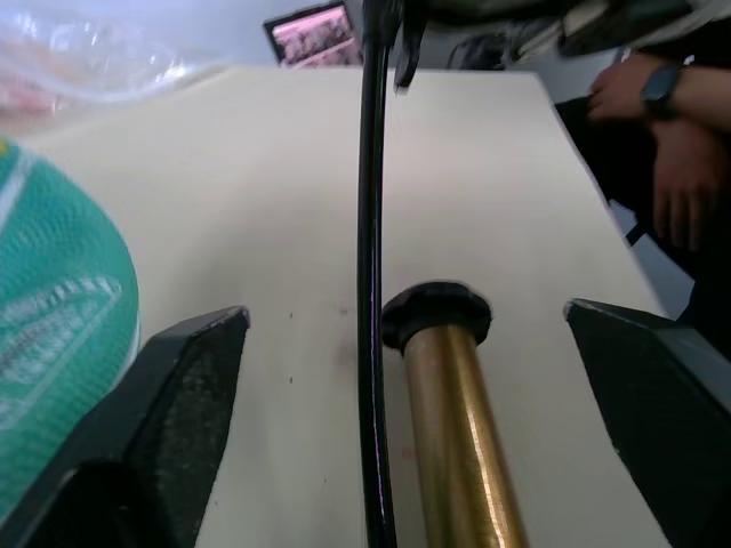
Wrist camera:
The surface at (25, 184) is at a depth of 5.1 inches.
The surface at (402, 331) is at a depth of 6.9 inches.
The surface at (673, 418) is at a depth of 2.6 inches.
